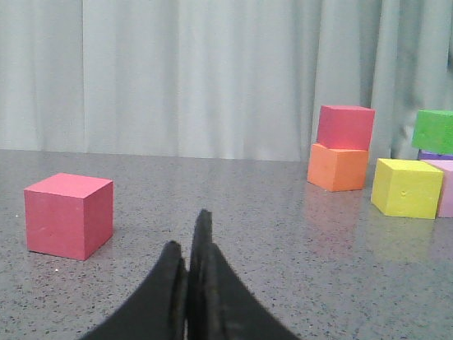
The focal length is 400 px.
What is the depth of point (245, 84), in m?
0.755
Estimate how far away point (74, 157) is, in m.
0.758
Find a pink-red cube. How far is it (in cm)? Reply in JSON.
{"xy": [67, 206], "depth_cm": 35.8}
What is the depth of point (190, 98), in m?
0.768
